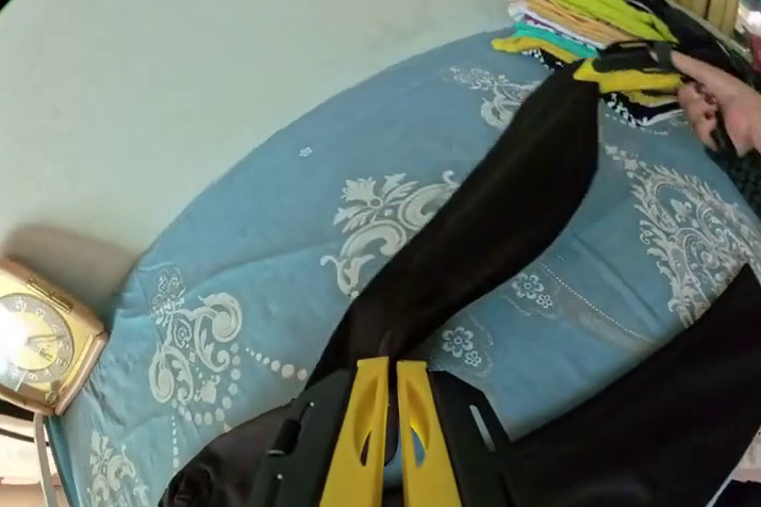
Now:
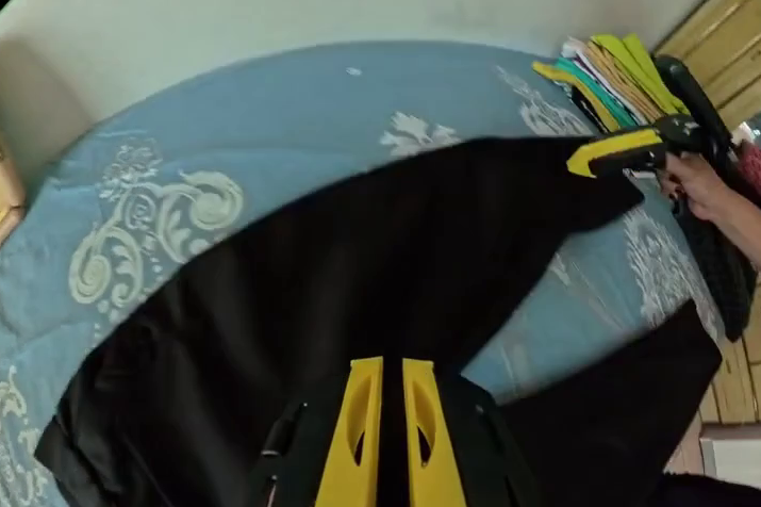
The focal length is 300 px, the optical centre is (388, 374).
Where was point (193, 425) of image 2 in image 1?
[231, 484]
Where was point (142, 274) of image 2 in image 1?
[192, 380]
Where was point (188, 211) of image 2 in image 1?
[211, 328]
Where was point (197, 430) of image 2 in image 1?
[234, 487]
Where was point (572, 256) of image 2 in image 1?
[555, 269]
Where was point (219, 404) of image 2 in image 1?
[245, 469]
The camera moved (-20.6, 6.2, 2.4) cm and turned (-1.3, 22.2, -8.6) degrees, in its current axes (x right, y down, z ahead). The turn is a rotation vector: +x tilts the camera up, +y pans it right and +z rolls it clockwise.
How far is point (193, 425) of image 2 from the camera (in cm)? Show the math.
Same point in image 1: (231, 484)
Lens distortion: too large to triangulate
Depth by eye ≈ 26.6 cm
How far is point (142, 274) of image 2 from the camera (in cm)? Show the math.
Same point in image 1: (192, 380)
Lens distortion: too large to triangulate
Depth by eye ≈ 28.9 cm
